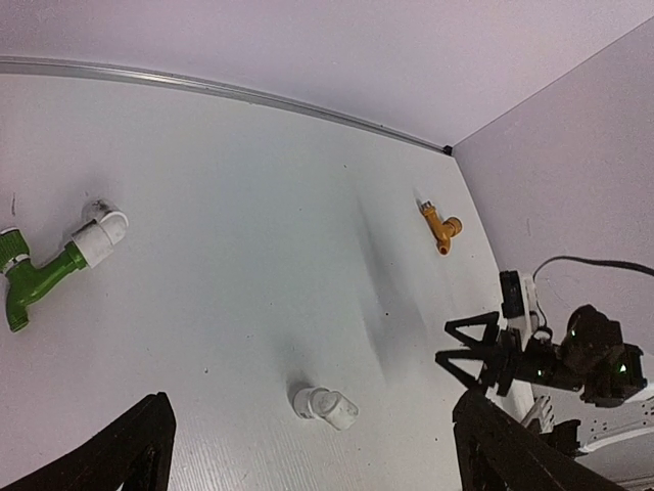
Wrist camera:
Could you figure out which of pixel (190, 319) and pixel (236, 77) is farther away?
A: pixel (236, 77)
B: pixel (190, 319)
A

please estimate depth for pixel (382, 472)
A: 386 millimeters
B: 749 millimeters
A

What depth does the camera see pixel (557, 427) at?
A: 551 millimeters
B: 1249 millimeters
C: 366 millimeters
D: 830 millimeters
A

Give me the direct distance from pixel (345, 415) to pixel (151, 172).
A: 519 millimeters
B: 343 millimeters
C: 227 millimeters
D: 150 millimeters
B

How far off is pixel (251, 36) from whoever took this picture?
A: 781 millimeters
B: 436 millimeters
B

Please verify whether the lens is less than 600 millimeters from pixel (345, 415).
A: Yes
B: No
A

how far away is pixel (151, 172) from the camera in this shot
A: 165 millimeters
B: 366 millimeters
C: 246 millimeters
B

